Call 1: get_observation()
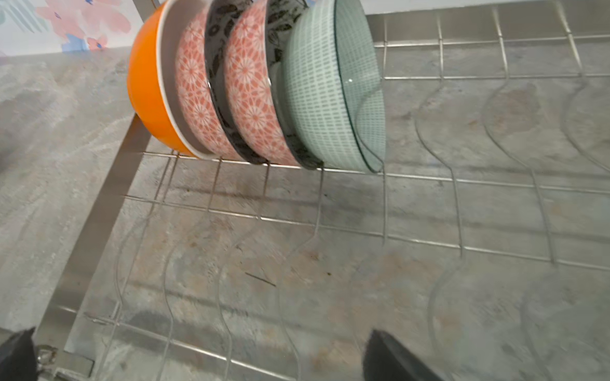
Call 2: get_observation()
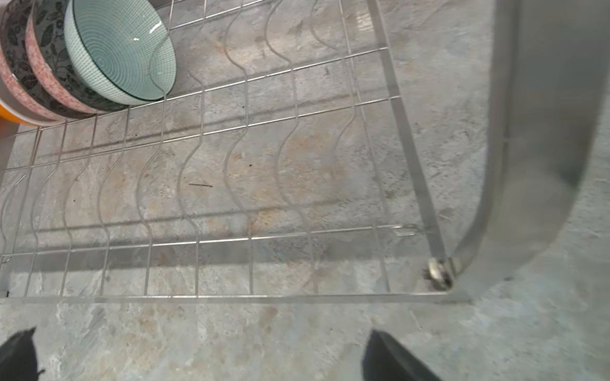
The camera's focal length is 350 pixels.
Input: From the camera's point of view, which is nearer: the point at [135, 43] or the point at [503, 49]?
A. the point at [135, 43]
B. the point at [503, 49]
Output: B.
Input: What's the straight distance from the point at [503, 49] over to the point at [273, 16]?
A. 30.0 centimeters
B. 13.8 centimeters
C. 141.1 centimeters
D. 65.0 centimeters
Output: A.
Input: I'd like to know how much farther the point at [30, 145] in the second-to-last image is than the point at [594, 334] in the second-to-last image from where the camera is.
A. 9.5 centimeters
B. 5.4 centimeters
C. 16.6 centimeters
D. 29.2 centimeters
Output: A.
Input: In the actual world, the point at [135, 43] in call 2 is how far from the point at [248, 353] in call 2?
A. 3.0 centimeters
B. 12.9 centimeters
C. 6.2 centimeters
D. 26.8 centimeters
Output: D.
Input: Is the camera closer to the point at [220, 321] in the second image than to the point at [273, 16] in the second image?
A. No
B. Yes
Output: B.
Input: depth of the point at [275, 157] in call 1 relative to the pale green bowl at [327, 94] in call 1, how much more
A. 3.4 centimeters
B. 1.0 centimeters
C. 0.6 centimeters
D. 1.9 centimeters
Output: A.
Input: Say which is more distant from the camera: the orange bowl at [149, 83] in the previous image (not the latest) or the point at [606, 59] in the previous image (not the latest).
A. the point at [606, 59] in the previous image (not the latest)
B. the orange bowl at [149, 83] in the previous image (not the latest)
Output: A.
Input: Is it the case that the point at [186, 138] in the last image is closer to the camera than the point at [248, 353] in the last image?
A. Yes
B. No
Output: B.
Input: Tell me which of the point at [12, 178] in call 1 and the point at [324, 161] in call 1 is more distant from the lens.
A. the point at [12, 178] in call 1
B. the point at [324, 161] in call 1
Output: A.
